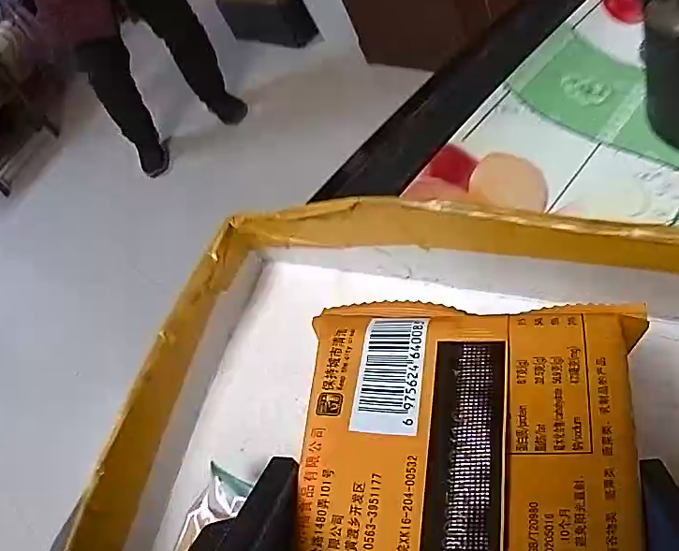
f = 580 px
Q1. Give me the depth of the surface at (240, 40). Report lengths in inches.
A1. 89.4 inches.

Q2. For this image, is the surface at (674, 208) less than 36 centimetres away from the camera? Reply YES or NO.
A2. YES.

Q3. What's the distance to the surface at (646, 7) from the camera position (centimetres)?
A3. 18.6 centimetres.

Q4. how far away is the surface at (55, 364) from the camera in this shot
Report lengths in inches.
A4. 61.3 inches.

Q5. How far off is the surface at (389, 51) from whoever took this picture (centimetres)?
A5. 165.5 centimetres.

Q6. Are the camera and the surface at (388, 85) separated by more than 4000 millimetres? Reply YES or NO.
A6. NO.

